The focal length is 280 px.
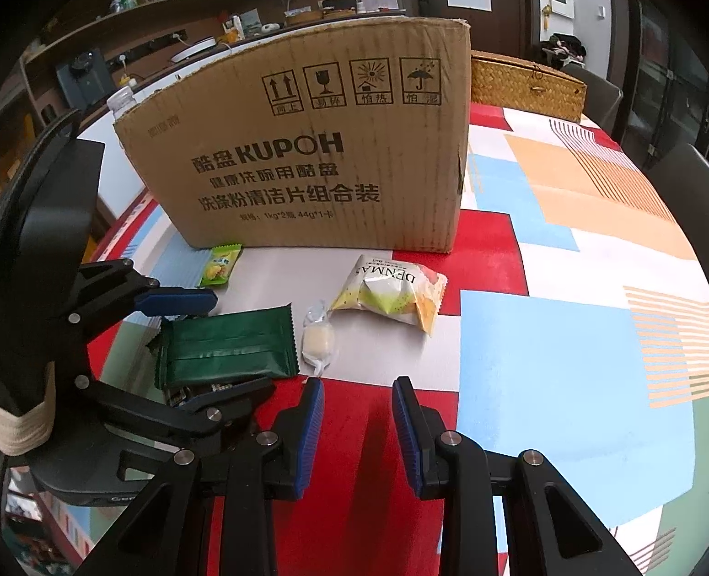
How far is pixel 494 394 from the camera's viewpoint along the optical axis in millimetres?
133

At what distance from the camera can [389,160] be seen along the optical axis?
136mm

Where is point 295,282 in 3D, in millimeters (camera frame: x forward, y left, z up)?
(198, 42, 4)

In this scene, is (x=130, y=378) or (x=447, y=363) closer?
(x=447, y=363)

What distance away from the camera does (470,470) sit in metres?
0.059

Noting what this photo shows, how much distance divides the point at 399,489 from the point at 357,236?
0.518 feet

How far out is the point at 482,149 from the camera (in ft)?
0.919

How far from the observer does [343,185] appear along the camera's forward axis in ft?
0.513

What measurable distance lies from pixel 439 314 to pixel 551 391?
85 millimetres

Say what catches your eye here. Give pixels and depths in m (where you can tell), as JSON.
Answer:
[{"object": "wicker case", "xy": [527, 88]}, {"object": "white pouch", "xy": [390, 294], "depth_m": 0.151}, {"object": "green packet", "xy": [229, 349], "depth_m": 0.154}, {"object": "table", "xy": [559, 342], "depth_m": 0.141}, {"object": "clear-wrapped sweet", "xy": [318, 338]}, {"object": "cardboard box", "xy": [316, 177], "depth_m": 0.154}]

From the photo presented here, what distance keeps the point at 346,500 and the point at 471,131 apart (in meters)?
0.405

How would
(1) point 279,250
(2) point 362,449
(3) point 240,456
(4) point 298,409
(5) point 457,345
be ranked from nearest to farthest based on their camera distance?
1. (3) point 240,456
2. (4) point 298,409
3. (2) point 362,449
4. (5) point 457,345
5. (1) point 279,250

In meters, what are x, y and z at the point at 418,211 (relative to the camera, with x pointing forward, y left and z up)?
(0.162, -0.038, 0.046)

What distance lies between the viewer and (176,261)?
24.3 centimetres

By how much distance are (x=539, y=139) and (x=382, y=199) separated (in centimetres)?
32.4

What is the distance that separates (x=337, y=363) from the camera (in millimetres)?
158

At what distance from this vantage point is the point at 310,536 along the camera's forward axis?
10.1 centimetres

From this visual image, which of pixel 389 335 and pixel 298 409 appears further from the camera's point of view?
pixel 389 335
